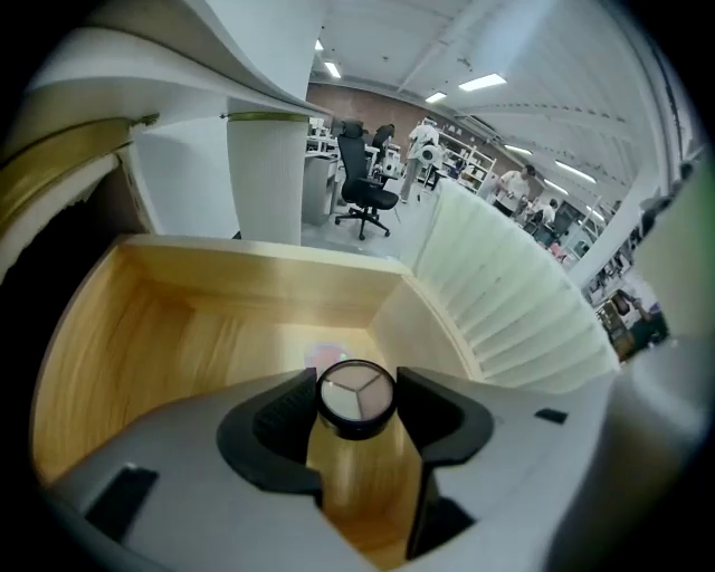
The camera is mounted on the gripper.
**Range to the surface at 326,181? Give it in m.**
It's roughly 1.47 metres from the lens.

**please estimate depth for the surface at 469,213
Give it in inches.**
About 4 inches from the camera.

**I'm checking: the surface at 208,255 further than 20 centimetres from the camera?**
nope

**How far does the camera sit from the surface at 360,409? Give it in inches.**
Maybe 3 inches.

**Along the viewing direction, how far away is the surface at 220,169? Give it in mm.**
About 604 millimetres from the camera.

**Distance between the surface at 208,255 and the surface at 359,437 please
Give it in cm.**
My estimate is 16 centimetres.

